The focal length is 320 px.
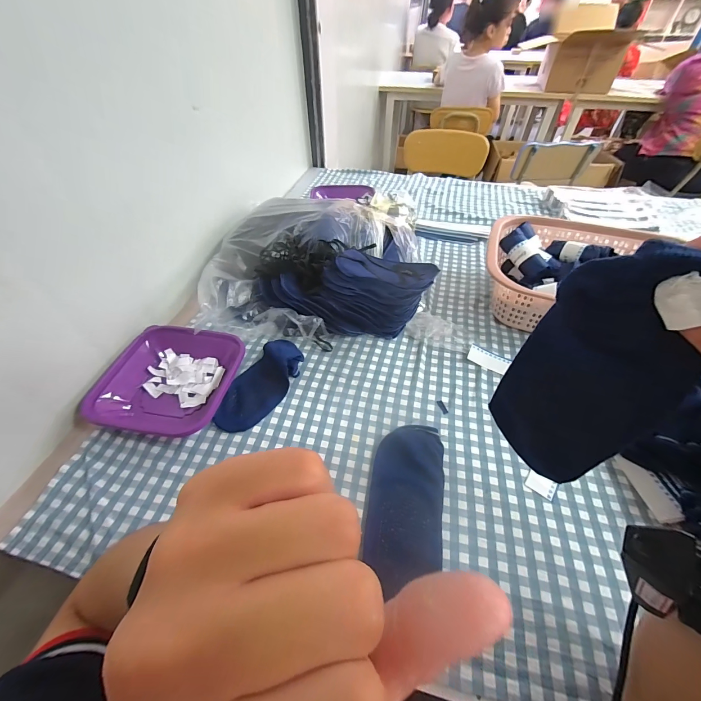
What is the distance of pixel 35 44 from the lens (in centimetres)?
38.0

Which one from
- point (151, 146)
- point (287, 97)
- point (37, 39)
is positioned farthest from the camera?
point (287, 97)

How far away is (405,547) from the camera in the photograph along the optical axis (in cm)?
35.7

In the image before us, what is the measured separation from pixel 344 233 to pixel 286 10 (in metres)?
0.689

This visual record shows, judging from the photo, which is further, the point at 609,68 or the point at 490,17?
the point at 609,68

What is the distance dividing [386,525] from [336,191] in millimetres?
941

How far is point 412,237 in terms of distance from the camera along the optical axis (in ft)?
2.095

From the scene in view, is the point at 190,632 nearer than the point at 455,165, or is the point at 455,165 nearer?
the point at 190,632

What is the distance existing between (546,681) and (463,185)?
1128 mm

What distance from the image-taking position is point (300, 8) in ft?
2.788

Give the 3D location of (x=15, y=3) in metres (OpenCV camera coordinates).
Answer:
(-0.376, -0.390, 0.355)

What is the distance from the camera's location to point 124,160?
1.641ft

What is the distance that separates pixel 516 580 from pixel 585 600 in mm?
69

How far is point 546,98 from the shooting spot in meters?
1.997

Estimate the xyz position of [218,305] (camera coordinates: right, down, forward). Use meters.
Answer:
(-0.217, -0.074, 0.521)

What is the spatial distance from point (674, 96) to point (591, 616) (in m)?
2.685

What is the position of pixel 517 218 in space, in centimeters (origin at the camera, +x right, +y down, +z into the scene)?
(33.5, -26.5, 63.5)

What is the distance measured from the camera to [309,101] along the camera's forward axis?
39.48 inches

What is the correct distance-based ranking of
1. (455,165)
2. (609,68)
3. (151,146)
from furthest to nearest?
(609,68)
(455,165)
(151,146)

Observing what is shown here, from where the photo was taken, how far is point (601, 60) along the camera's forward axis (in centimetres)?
172.8

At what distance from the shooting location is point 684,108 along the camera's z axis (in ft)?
5.559

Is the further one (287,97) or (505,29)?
(505,29)

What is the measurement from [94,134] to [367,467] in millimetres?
610
